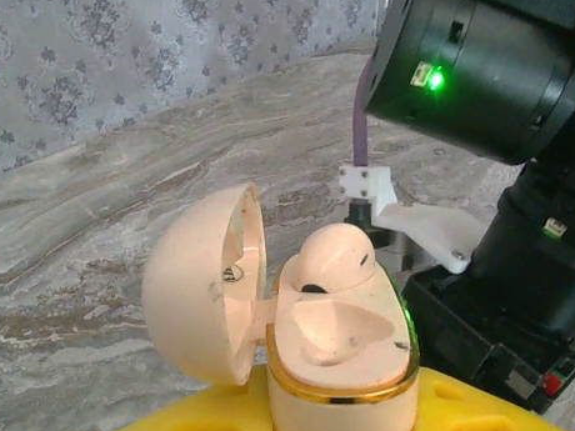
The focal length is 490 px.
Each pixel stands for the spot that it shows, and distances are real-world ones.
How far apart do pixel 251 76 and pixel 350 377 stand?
64.8 centimetres

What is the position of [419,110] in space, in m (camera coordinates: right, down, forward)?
(0.042, -0.033, 0.152)

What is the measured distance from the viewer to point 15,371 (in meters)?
0.306

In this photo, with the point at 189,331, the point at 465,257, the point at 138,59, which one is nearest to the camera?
the point at 189,331

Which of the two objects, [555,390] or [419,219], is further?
[419,219]

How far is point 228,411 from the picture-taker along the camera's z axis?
71mm

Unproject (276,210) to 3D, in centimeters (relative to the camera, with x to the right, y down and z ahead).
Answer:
(-0.8, -0.4, 42.7)

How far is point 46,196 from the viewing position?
1.442ft

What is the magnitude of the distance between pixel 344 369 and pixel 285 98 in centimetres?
55.6

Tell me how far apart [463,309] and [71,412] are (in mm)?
226

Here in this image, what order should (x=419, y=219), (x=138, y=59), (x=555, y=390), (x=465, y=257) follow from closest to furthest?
1. (x=555, y=390)
2. (x=465, y=257)
3. (x=419, y=219)
4. (x=138, y=59)

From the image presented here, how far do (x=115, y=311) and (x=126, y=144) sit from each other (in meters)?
0.220

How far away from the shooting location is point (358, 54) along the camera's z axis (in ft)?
2.342

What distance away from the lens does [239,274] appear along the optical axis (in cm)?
9.3

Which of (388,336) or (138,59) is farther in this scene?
(138,59)

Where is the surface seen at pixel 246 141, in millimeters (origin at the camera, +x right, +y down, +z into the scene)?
(-41, -76, 515)

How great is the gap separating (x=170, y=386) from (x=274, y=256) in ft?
0.409

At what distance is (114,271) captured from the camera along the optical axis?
370mm

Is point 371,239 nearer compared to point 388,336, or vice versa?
point 388,336

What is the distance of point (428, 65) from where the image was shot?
142mm

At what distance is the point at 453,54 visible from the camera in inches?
5.50

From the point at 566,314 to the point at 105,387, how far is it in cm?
25.2

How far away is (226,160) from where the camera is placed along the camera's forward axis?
48.7 centimetres
